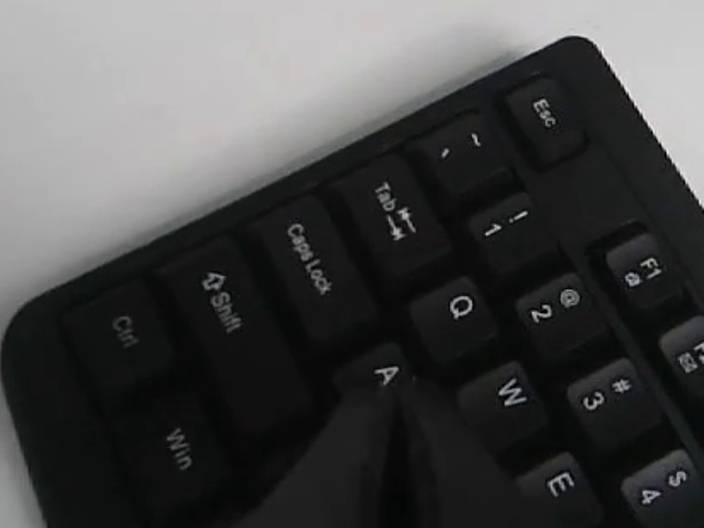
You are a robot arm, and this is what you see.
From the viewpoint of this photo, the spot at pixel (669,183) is 16.9 cm away.
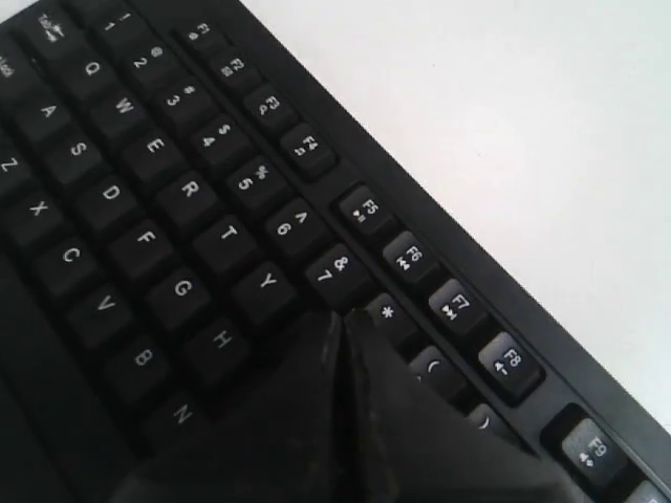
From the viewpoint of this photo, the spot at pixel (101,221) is 15.0 cm away.
